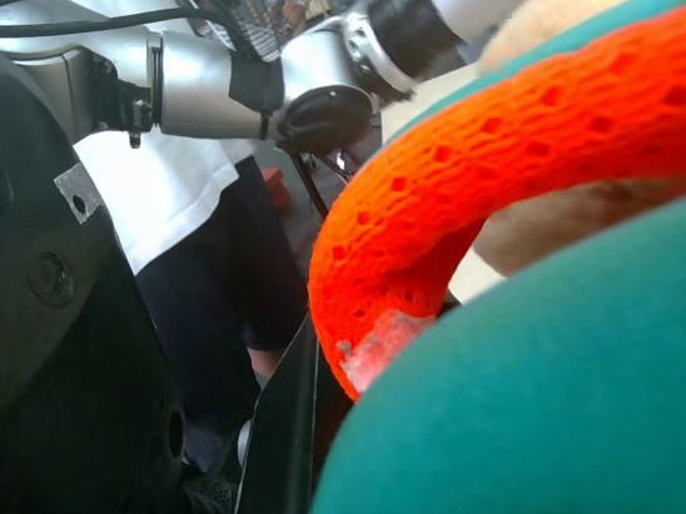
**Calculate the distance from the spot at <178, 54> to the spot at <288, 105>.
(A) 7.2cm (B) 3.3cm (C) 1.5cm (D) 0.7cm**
(A) 7.2cm

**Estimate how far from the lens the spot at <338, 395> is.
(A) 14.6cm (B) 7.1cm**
(B) 7.1cm

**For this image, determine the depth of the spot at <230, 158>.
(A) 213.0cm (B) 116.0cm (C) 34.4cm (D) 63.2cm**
(D) 63.2cm

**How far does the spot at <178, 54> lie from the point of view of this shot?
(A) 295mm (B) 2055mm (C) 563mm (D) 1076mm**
(A) 295mm

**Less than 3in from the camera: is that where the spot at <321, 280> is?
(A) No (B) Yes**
(B) Yes

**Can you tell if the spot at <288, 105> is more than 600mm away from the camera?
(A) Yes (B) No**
(B) No

